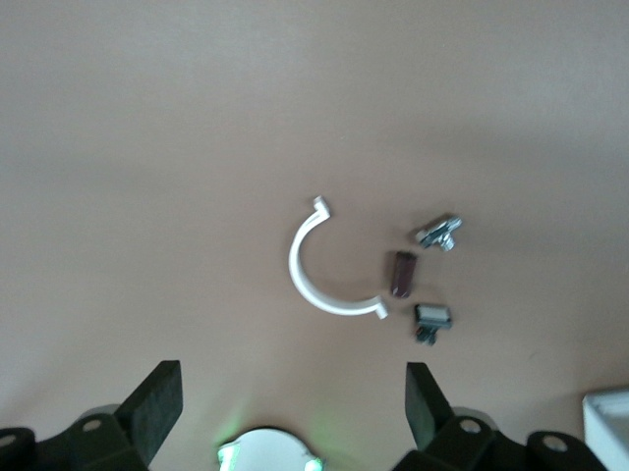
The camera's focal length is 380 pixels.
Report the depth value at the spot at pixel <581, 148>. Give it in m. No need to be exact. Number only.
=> 0.46
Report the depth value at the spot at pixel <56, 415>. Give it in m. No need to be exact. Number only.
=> 0.73
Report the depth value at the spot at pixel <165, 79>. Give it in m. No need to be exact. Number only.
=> 0.48
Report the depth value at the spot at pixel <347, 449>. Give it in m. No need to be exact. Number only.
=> 0.69
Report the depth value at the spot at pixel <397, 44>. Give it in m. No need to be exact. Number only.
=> 0.44
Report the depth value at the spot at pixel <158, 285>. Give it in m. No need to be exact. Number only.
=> 0.59
